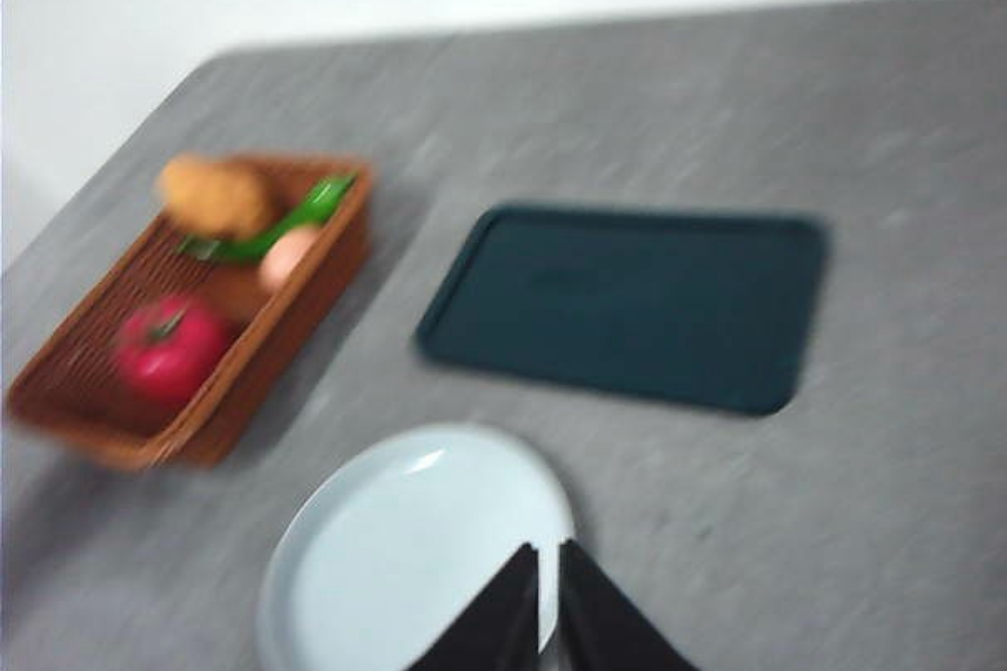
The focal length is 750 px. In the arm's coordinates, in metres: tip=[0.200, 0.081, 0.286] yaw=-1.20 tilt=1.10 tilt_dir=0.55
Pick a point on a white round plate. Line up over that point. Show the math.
White round plate: at (404, 533)
Going straight down, the gripper lands: below the image
Error right in the image ≈ -0.173 m
Error up in the image ≈ 0.165 m
Image right, in the arm's axes = (cos(yaw), sin(yaw)) = (cos(-1.20), sin(-1.20)) = (0.362, -0.932)
Image up, in the arm's axes = (-sin(yaw), cos(yaw)) = (0.932, 0.362)
Move = error right × image right + error up × image up = -0.173 × (0.362, -0.932) + 0.165 × (0.932, 0.362) = (0.091, 0.221) m
New position = tip + move = (0.200, 0.081) + (0.091, 0.221) = (0.291, 0.302) m
Distance to move = √(0.091² + 0.221²) = 0.239 m
Already lined up (within 0.02 m)? 0.239 ≥ 0.02, so no
